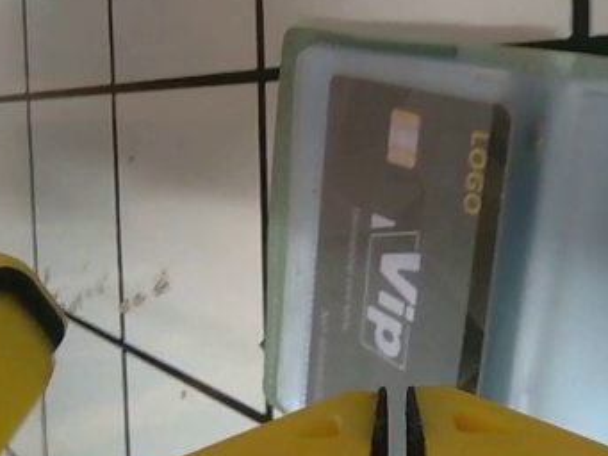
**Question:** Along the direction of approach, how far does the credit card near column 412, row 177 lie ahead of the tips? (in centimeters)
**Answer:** 6.1 cm

